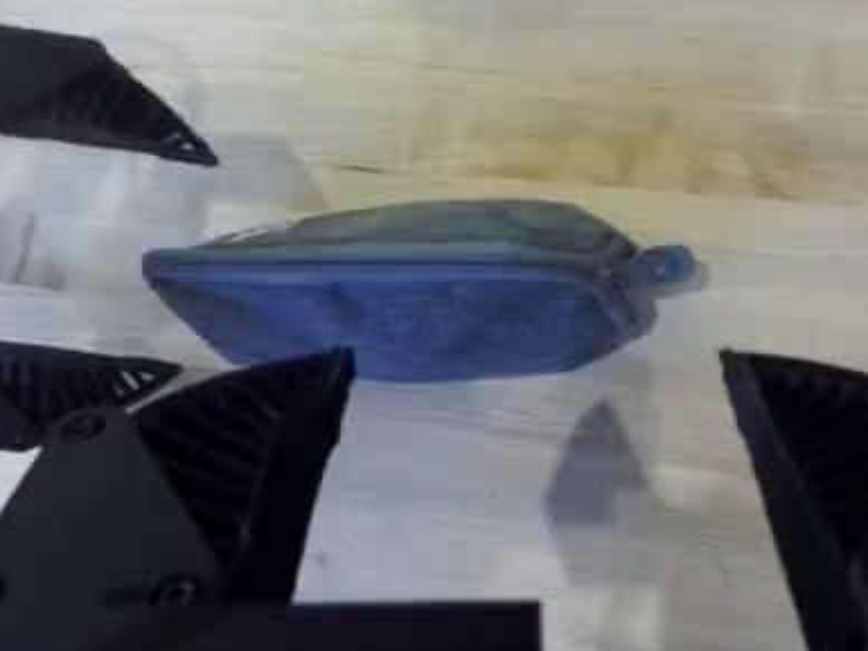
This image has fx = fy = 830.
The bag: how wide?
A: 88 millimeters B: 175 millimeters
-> A: 88 millimeters
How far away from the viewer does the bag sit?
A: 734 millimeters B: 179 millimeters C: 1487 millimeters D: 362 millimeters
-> D: 362 millimeters
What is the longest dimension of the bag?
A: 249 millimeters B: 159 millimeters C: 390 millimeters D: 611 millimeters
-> A: 249 millimeters
